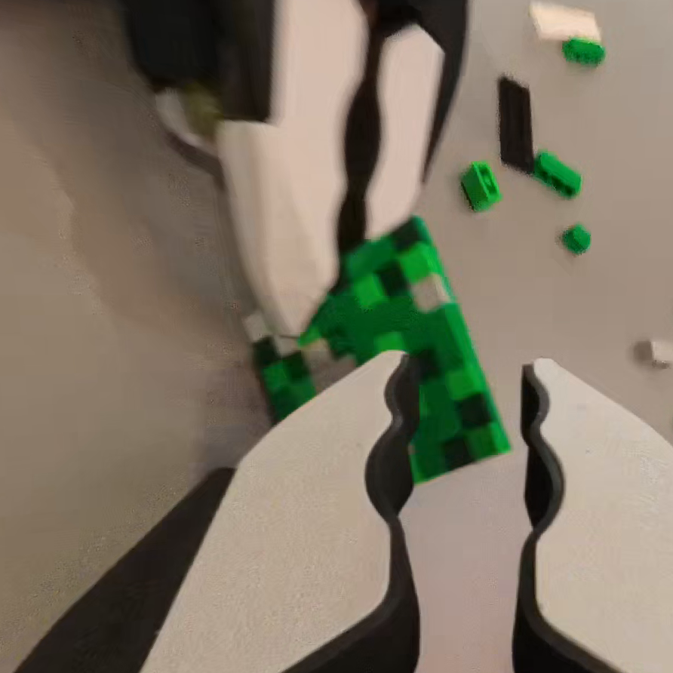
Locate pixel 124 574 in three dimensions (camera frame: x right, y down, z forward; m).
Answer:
(-0.025, 0.030, 0.080)

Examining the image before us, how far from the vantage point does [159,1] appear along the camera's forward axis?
6.21 inches

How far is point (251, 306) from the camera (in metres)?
0.200

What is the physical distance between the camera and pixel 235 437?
0.182 metres

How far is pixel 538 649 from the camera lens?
2.48 inches

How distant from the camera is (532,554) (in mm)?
73

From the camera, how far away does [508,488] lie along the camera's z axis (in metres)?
0.209

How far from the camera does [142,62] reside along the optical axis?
16.7 cm

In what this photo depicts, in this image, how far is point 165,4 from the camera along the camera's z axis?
0.515 ft

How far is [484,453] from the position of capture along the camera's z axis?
143 millimetres
